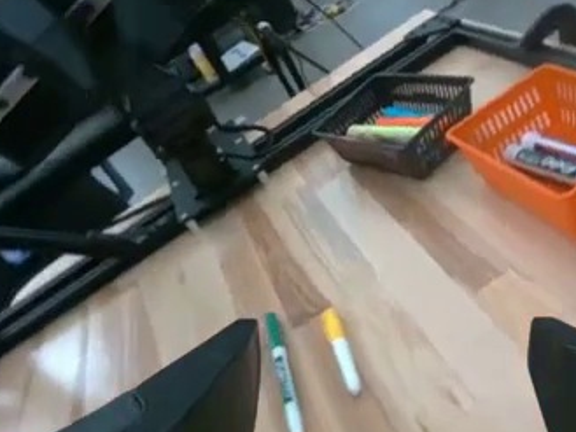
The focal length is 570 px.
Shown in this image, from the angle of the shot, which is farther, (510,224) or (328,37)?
(328,37)

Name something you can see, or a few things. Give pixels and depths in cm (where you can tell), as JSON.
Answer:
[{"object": "black basket", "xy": [401, 119], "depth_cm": 61.1}, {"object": "green marker", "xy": [282, 378], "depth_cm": 43.7}, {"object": "orange basket", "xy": [575, 142]}]

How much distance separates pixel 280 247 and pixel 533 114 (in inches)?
10.88

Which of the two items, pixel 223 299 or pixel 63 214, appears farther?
pixel 63 214

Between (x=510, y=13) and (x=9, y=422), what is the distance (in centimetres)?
266.1

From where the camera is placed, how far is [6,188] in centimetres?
107.0

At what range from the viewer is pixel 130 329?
0.63 meters

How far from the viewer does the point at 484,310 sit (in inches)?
15.47

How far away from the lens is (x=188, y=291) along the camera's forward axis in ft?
2.06

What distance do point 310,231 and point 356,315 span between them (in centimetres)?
14.8

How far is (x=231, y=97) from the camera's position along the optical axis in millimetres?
3483

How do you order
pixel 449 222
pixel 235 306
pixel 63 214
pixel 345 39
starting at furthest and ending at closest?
pixel 345 39, pixel 63 214, pixel 235 306, pixel 449 222

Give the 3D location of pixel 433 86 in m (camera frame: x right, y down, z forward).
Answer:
(0.151, -0.134, 0.583)

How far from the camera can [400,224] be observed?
0.52 metres

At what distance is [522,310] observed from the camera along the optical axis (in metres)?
0.38

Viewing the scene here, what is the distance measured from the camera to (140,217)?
0.80 meters

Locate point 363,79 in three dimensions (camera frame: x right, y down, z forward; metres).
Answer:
(0.104, -0.185, 0.773)

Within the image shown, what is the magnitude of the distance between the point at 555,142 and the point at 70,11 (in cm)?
37.1
